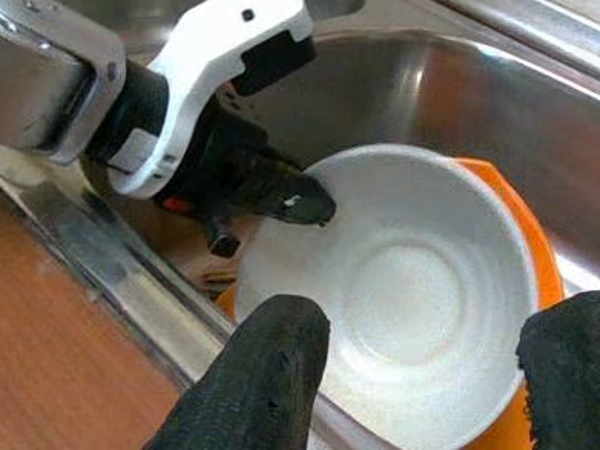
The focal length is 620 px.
If I'm looking through this camera, how far away is the spot at (537, 3)? (Unit: cm) No need to be exact.
Looks like 55 cm.
Farther one, the spot at (266, 240) or the spot at (464, 122)?
The spot at (464, 122) is deeper.
From the camera, how far is the spot at (168, 380)? (Unit: cm) No need to be exact.
22 cm, roughly.
Find the depth of the spot at (556, 143). (Unit: cm) No need to be exact.
Roughly 49 cm.
I'm trying to tell which is farther from the camera, the spot at (390, 315) or the spot at (364, 2).
The spot at (364, 2) is deeper.
